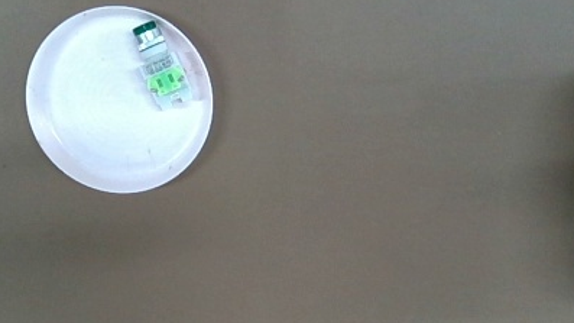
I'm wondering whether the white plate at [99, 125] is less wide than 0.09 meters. No
